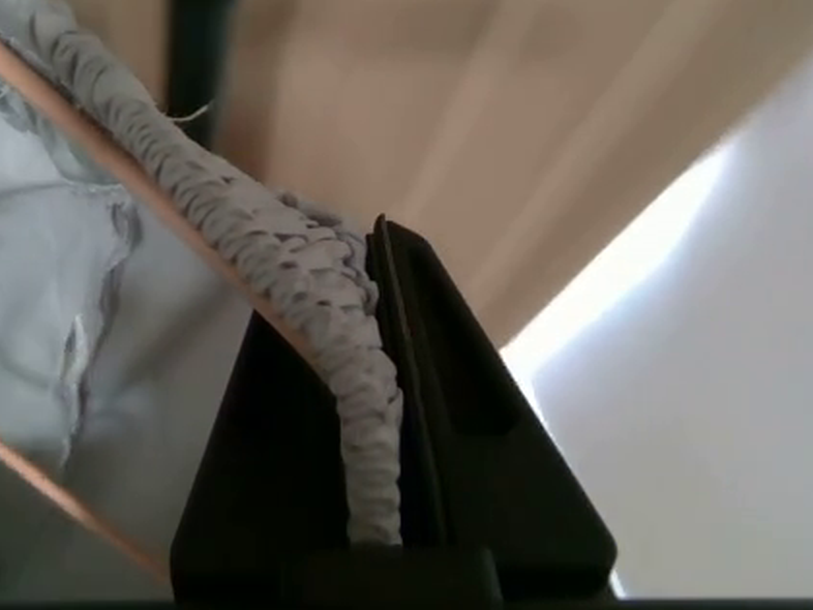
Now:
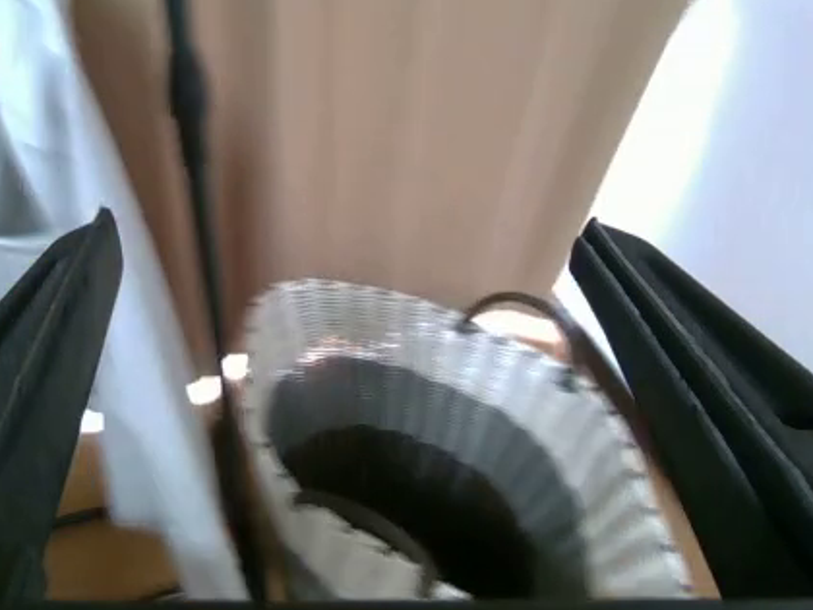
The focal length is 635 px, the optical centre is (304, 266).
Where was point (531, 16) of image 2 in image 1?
[542, 129]
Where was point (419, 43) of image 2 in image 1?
[419, 149]
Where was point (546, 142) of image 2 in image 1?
[525, 233]
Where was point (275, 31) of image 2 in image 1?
[264, 145]
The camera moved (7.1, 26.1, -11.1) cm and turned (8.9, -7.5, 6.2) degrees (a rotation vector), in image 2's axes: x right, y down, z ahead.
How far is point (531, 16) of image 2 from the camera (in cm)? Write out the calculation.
In image 1: (542, 129)
Lens distortion: small
Corrected for the turn = (542, 129) rotated by (-8.9, 7.5, -6.2) degrees = (623, 195)
Parallax in y = 195 − 16 = 179 px
Pixels from centre = 195 − 266 = -71 px
Depth = (focal length × move down − pixels from centre × move ahead) ÷ parallax = (635 × 26.1 − (-71) × (-11.1)) ÷ 179 = (16573.5 − 788.1) ÷ 179 = 15785.4 ÷ 179 = 88.2 cm
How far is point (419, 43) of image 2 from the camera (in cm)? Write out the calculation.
In image 1: (419, 149)
Lens distortion: small
Corrected for the turn = (419, 149) rotated by (-8.9, 7.5, -6.2) degrees = (496, 230)
Parallax in y = 230 − 43 = 187 px
Pixels from centre = 230 − 266 = -36 px
Depth = (focal length × move down − pixels from centre × move ahead) ÷ parallax = (635 × 26.1 − (-36) × (-11.1)) ÷ 187 = (16573.5 − 399.6) ÷ 187 = 16173.9 ÷ 187 = 86.5 cm
